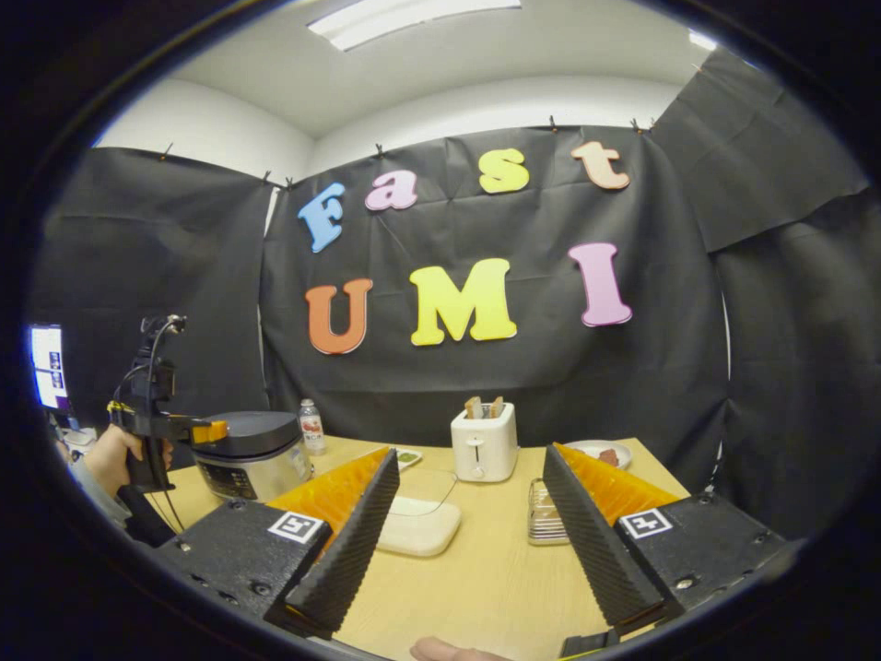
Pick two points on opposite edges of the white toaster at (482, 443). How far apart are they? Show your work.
Actual size ≈ 13.0 cm
Edges: (453, 447), (516, 440)
Size in the image = sqrt((516 - 453)^2 + (447 - 440)^2) = 63 px
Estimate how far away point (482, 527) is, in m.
0.389
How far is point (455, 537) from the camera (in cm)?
36.2
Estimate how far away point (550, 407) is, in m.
0.877
